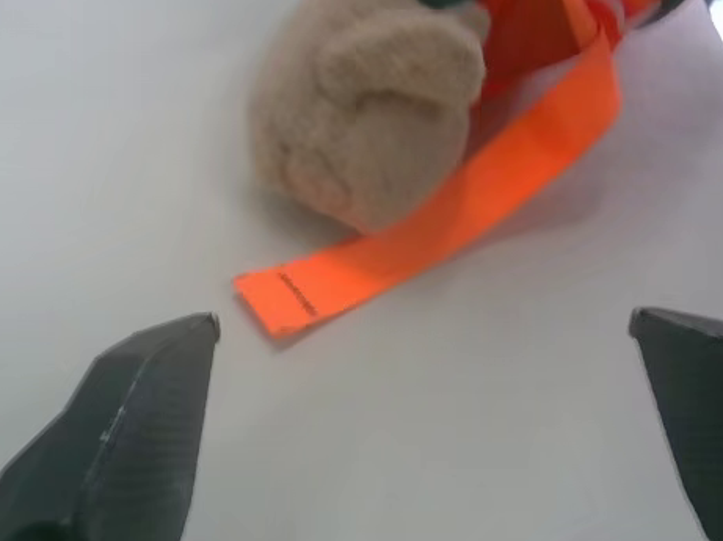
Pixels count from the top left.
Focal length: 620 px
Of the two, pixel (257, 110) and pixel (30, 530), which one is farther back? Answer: pixel (257, 110)
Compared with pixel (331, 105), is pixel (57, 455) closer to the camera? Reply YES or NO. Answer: YES
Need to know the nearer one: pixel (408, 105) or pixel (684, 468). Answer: pixel (684, 468)
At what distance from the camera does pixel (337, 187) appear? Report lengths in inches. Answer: approx. 7.0 inches
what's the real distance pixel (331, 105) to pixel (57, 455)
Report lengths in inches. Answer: approx. 5.0 inches
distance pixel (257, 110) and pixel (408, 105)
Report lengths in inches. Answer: approx. 1.7 inches
